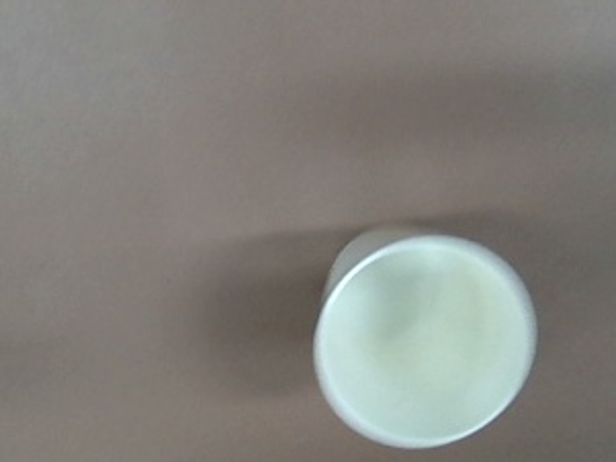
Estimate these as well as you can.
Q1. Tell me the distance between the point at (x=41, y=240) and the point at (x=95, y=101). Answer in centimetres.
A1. The distance is about 6.6 cm.

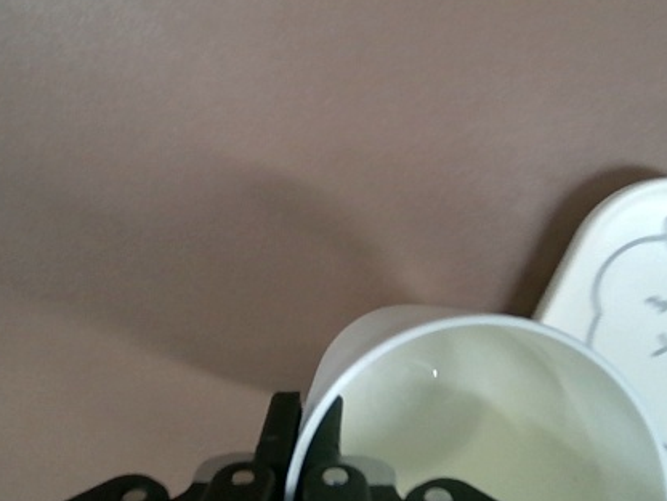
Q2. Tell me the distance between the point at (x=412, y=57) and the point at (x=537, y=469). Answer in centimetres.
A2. The distance is about 13.4 cm.

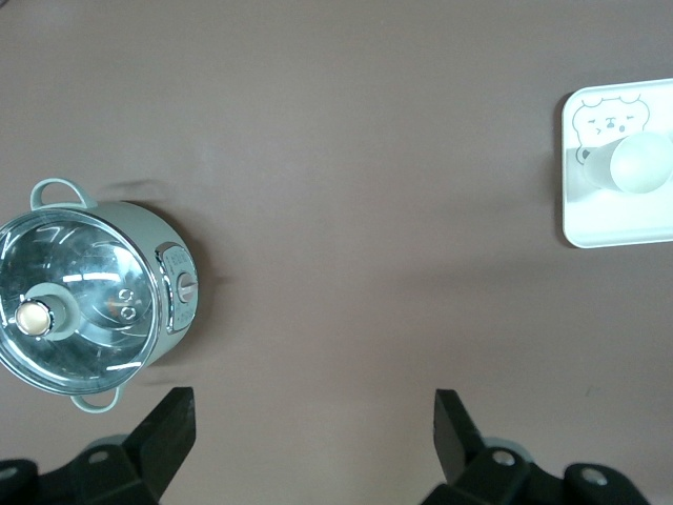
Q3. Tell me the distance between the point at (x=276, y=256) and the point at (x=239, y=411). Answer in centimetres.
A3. The distance is about 26.7 cm.

